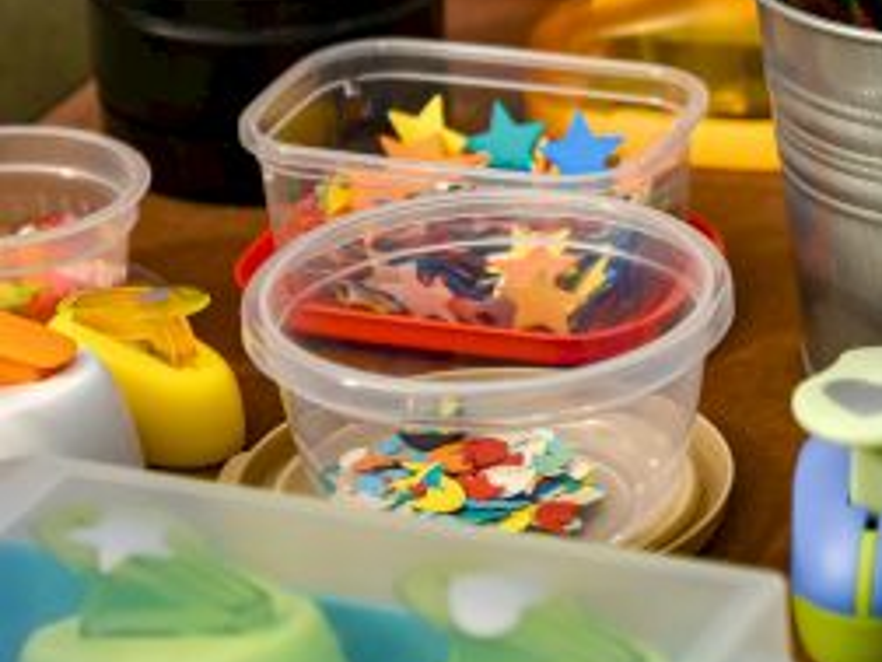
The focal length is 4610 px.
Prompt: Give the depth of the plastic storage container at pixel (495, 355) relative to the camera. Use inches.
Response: The plastic storage container at pixel (495, 355) sits about 45.4 inches away.

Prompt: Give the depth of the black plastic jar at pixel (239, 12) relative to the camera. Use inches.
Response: The black plastic jar at pixel (239, 12) sits about 48.4 inches away.

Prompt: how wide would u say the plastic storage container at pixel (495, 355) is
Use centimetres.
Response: Somewhere near 11.2 centimetres.

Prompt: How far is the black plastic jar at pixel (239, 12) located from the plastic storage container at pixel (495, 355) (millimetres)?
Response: About 138 millimetres, straight-line.

